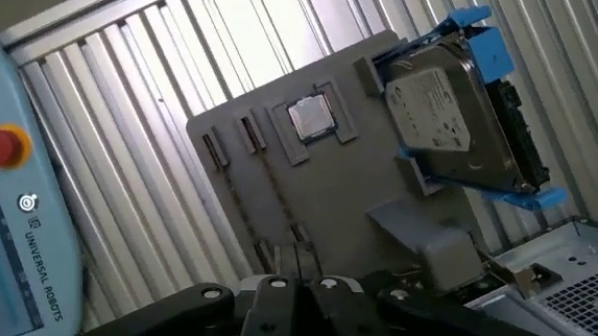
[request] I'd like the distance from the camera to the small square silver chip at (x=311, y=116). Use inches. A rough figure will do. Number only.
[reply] 14
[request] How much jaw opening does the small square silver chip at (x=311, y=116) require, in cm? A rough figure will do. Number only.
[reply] 3
